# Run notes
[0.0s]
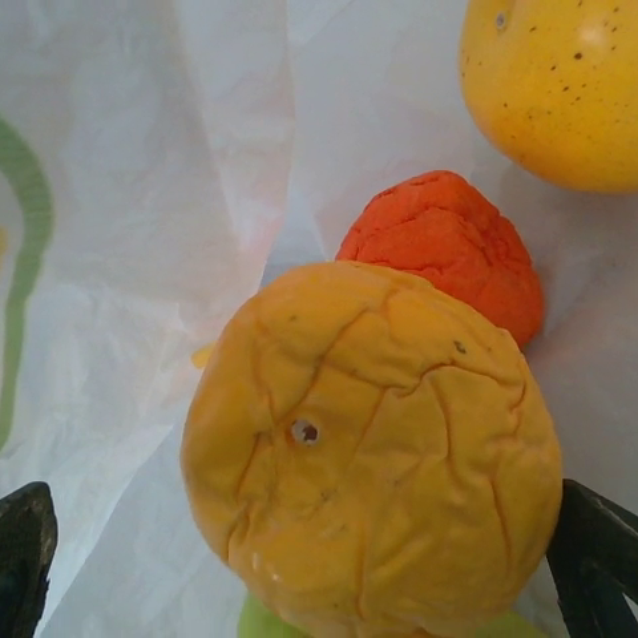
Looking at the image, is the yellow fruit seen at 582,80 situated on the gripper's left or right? right
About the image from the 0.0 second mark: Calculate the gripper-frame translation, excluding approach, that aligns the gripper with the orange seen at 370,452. right 0.4 in, up 0.7 in
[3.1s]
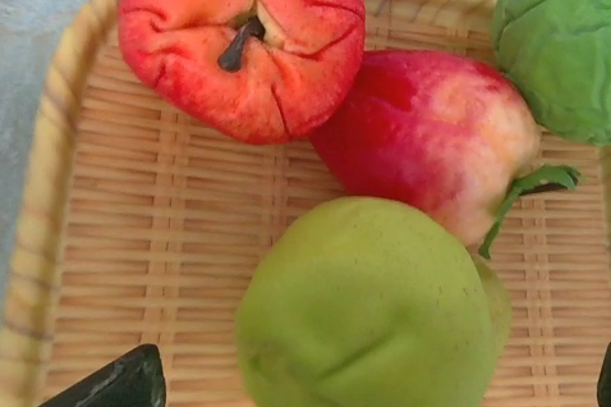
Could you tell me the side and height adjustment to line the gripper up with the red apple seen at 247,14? left 1.2 in, up 2.3 in
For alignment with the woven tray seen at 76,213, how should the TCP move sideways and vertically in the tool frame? left 3.3 in, up 0.3 in
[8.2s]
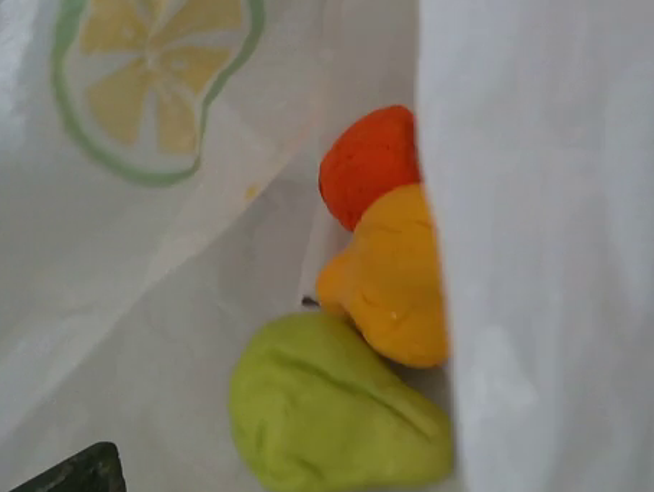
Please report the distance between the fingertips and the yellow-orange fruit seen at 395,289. 4.2 in
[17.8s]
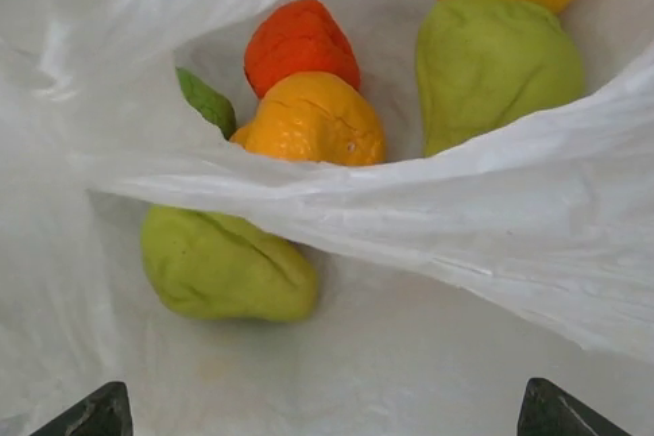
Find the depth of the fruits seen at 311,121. 8.9 in
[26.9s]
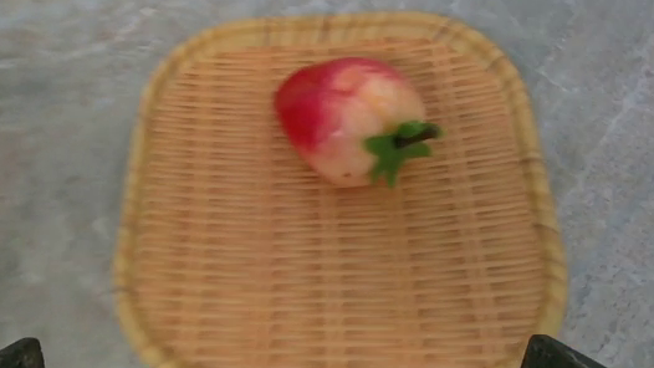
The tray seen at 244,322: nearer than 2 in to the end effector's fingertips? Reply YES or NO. NO
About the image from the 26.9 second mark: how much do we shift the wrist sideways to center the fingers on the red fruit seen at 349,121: right 1.1 in
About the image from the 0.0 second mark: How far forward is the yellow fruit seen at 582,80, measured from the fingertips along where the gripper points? 1.9 in
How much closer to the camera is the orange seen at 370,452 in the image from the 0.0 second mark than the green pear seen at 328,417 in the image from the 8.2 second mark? 4.2 in
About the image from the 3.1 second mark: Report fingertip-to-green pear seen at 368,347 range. 0.3 in
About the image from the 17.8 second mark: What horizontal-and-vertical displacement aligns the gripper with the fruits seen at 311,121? left 0.2 in, up 0.4 in
